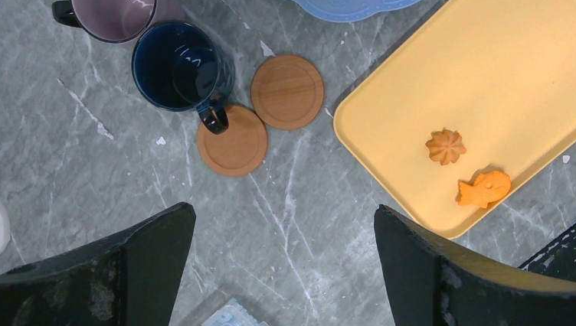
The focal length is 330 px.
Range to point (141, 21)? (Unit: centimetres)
41.0 cm.
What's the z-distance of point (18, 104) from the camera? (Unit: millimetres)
444 mm.
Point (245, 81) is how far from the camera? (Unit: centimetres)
41.4 cm.
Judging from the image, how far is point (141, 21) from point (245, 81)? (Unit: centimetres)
14.7 cm.
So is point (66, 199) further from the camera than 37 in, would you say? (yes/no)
No.
